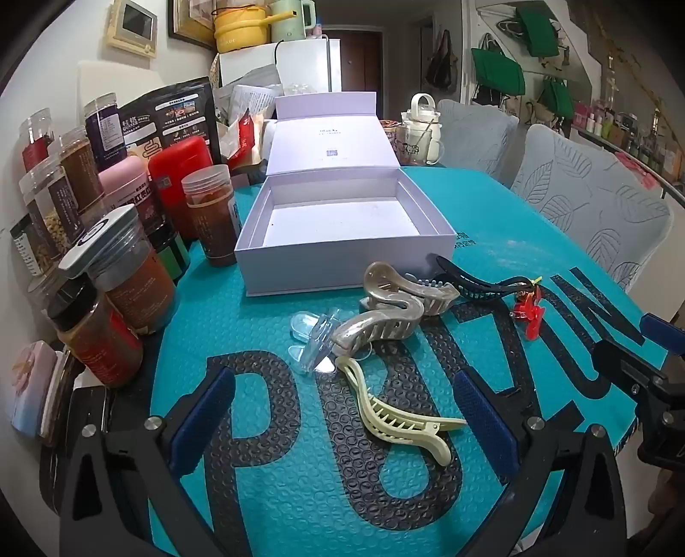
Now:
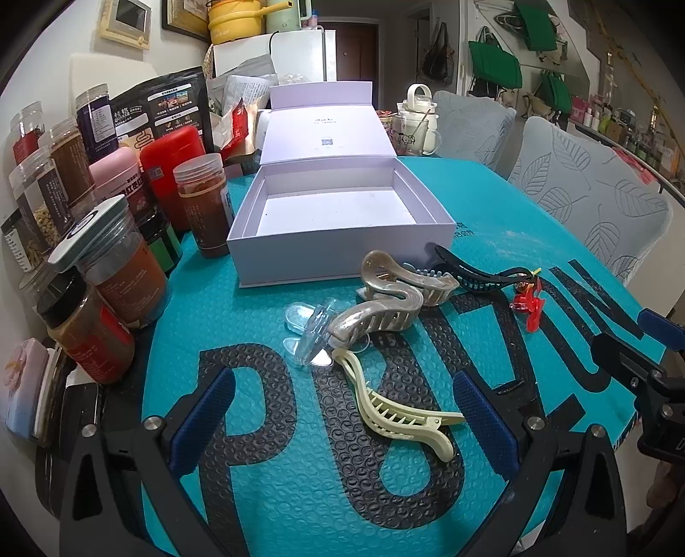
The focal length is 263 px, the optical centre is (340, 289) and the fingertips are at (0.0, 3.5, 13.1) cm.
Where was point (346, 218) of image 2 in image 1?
[350, 229]
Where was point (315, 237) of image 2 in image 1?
[320, 248]
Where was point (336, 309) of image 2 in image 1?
[340, 318]
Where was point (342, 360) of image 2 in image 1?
[345, 367]
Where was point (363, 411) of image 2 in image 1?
[364, 416]
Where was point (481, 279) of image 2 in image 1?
[482, 288]
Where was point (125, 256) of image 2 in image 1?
[135, 264]
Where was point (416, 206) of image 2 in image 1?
[419, 217]
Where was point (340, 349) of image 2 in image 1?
[343, 356]
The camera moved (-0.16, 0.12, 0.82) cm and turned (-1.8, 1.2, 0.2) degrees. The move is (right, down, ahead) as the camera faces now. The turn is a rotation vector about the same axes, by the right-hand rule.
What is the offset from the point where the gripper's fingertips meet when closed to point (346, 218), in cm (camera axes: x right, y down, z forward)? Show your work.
Match in image 1: (350, 229)
Lens distortion: small
With the camera's turn undone = (350, 229) rotated by (1.8, -1.2, -0.2) degrees = (344, 220)
Shift in x = 344 - 346 = -2 px, too small to triangulate
Estimated depth ~ 34.6 cm
Right of the camera ~ 0.8 cm
Down from the camera ~ -9.6 cm
From the fingertips = (right, down, depth) - fingertips = (0.8, -9.6, 34.6) - (0.0, 3.5, 13.1) = (0.8, -13.1, 21.5) cm
Is that point where the fingertips would close? no
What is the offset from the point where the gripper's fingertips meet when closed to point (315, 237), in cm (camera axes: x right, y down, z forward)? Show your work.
Match in image 1: (320, 248)
Lens distortion: small
With the camera's turn undone = (320, 248) rotated by (1.8, -1.2, -0.2) degrees = (314, 239)
Shift in y = 239 - 237 = 2 px, too small to triangulate
Estimated depth ~ 22.9 cm
Right of the camera = (x - centre x) * depth / focal length = (315 - 340) * 22.9 / 263 = -2.2 cm
Down from the camera = (y - centre y) * depth / focal length = (237 - 289) * 22.9 / 263 = -4.5 cm
From the fingertips = (right, down, depth) - fingertips = (-2.2, -4.5, 22.9) - (0.0, 3.5, 13.1) = (-2.2, -8.0, 9.8) cm
Is that point where the fingertips would close? no
